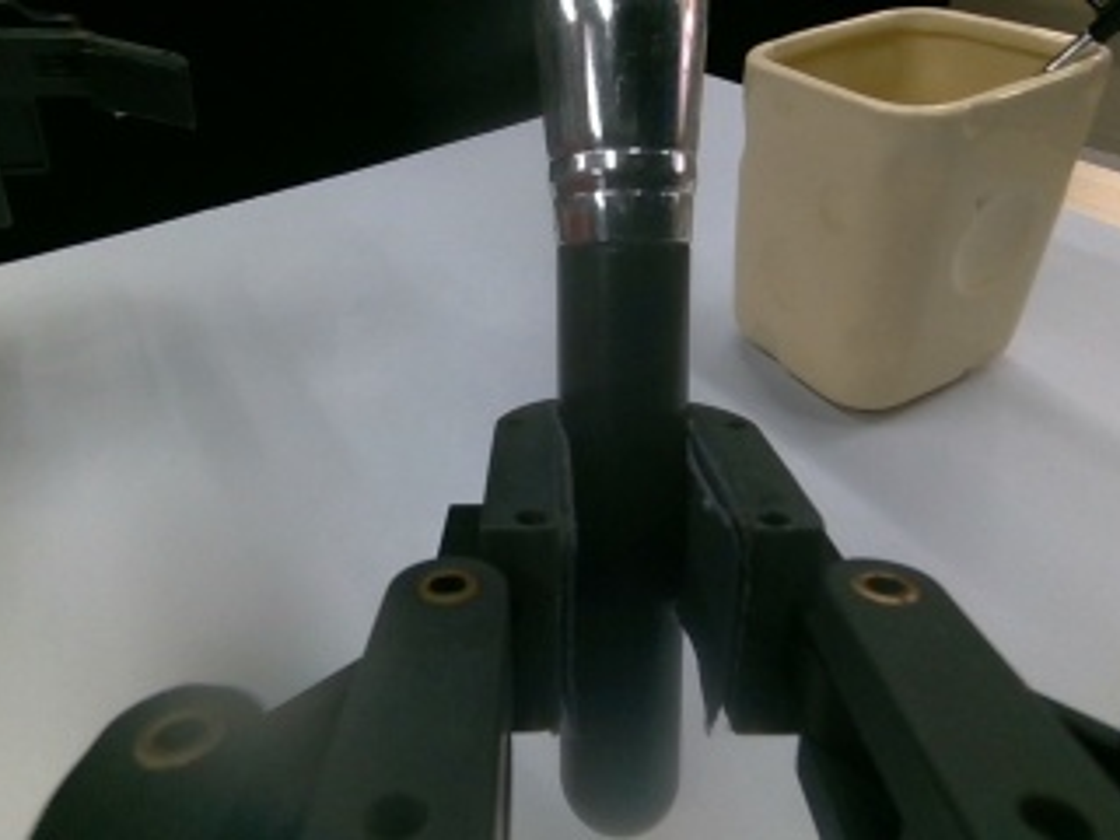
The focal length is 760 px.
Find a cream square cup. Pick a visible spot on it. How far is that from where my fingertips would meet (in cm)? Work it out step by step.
Where the fingertips would meet: pixel (611, 478), depth ~ 11.2 cm
Cream square cup: pixel (915, 131), depth ~ 19.8 cm
Forward = object depth - fingertip depth = 19.8 - 11.2 = 8.6 cm
Right of the fingertips ~ 8.7 cm
Down from the fingertips ~ -8.4 cm
Distance = sqrt(forward**2 + right**2 + down**2) = sqrt(8.6**2 + 8.7**2 + (-8.4)**2) = 14.8 cm
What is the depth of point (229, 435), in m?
0.298
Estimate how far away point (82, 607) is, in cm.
24.1
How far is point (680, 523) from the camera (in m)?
0.090
